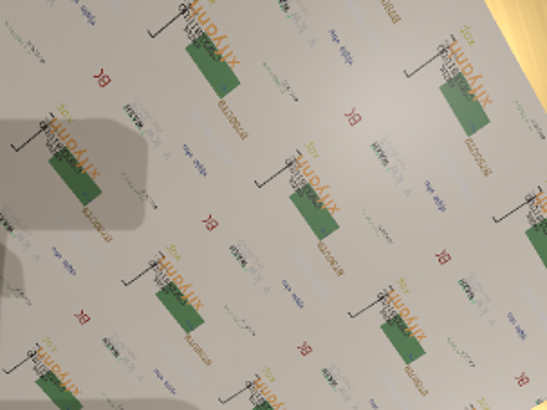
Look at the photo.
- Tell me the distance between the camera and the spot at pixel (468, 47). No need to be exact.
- It's about 15 cm away.
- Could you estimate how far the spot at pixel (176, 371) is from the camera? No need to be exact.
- 15 cm.
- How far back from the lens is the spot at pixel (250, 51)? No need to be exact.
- About 14 cm from the camera.
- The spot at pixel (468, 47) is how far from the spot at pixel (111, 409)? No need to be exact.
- About 15 cm, straight-line.
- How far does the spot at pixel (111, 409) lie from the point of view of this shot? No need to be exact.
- Looks like 15 cm.
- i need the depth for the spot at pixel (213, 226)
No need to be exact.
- Roughly 15 cm.
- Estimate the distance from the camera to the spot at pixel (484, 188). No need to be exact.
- That's 16 cm.
